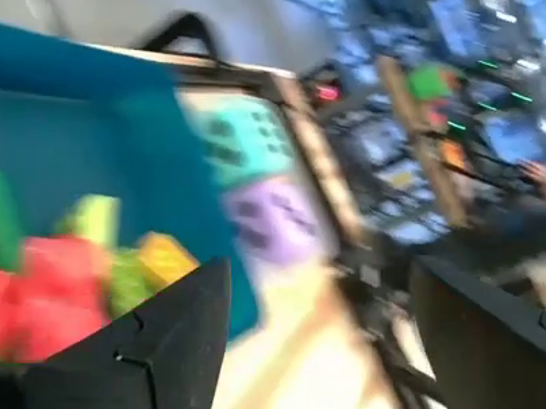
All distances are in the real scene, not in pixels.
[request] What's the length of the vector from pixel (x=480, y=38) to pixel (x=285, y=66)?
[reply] 2.00 m.
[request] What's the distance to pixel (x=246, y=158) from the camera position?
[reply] 0.44 m.
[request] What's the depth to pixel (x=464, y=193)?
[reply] 1.94 m.
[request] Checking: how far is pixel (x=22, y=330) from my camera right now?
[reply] 0.21 m.
